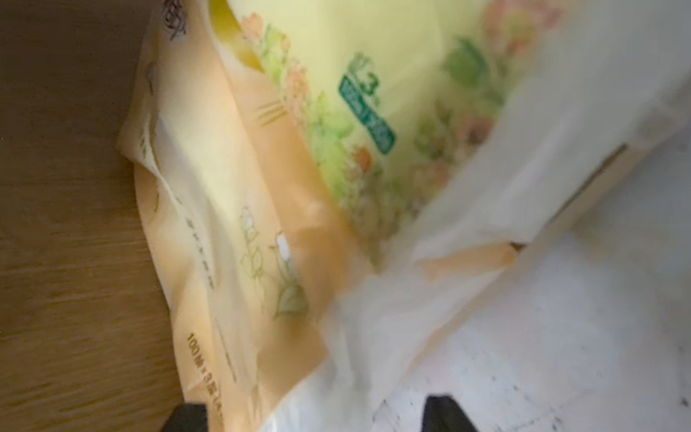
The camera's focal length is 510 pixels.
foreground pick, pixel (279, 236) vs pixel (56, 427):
pixel (279, 236)
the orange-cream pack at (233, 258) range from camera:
12.5 cm
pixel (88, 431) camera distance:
14.5 cm
